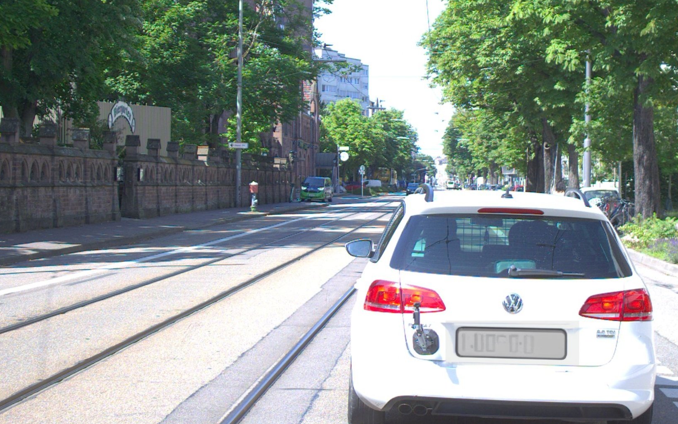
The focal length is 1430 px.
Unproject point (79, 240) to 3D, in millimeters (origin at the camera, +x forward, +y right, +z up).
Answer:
(34137, -6195, -677)

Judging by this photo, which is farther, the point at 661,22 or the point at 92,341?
the point at 661,22

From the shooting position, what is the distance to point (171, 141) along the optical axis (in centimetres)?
5440

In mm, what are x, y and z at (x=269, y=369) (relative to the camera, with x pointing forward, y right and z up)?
(11569, -562, -1266)

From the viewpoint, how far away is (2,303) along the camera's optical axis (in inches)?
679

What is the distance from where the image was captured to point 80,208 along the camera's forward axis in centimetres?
4087

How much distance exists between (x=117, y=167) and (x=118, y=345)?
109 ft

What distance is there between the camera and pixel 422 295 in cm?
713

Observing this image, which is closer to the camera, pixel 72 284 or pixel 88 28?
pixel 72 284

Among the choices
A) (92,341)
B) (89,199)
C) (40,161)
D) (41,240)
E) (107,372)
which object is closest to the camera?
(107,372)

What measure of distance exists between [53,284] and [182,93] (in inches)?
1823

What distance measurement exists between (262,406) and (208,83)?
191ft

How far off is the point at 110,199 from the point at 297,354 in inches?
1287

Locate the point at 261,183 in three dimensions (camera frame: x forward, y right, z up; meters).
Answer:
(77.71, -4.19, 1.54)

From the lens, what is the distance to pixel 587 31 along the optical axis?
3680cm

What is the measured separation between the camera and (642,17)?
2821 cm

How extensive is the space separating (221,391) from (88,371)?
5.67ft

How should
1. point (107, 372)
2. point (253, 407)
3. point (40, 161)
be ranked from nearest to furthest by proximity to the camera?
point (253, 407)
point (107, 372)
point (40, 161)

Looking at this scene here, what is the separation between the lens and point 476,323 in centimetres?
697

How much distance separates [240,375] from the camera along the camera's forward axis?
11140mm

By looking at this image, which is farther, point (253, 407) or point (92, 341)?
point (92, 341)

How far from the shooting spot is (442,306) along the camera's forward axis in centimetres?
711

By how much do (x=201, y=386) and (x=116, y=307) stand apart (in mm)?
6411
